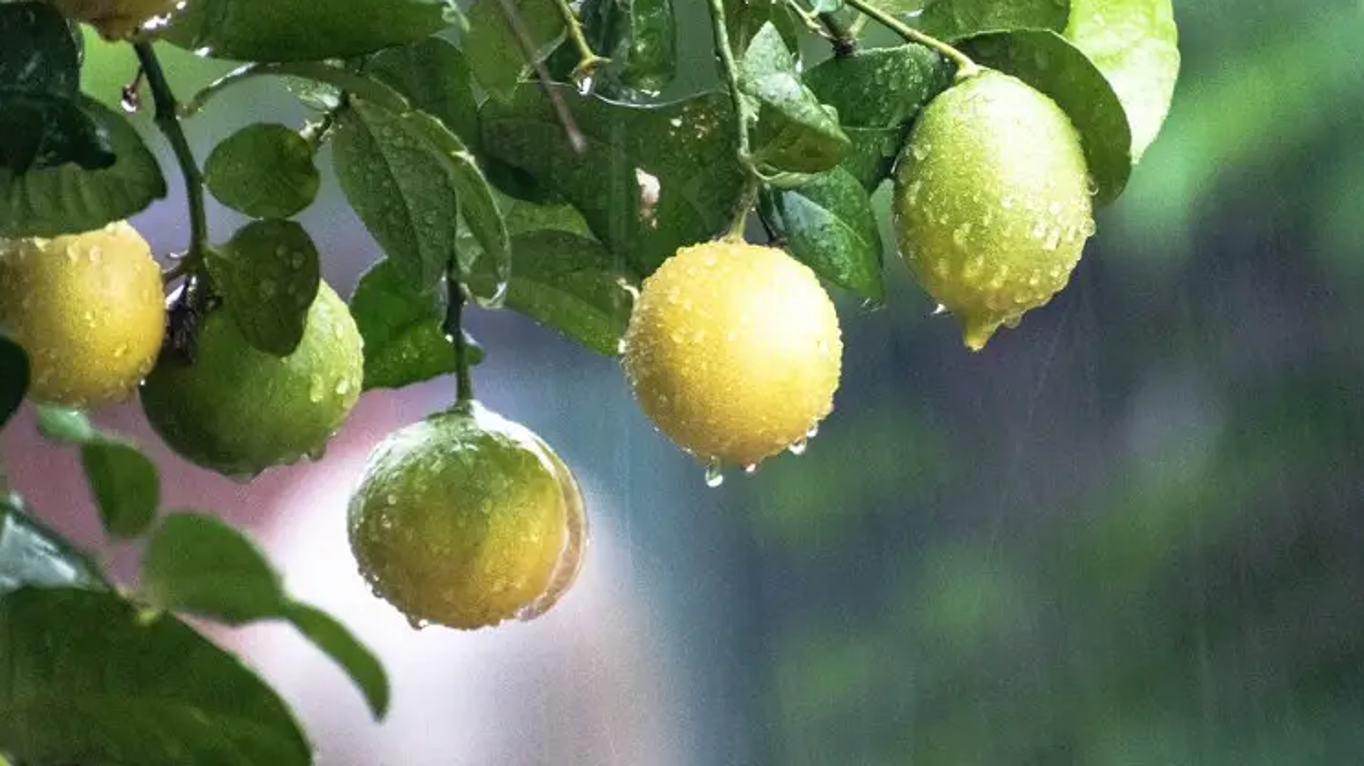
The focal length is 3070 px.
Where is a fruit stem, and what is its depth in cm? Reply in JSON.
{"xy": [180, 156], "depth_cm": 73.7}
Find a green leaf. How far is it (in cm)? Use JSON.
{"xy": [312, 8], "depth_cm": 67.6}
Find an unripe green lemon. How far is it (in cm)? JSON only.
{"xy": [992, 202], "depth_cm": 73.5}
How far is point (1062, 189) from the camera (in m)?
0.745
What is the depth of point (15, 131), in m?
0.652
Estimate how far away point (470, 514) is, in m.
0.772
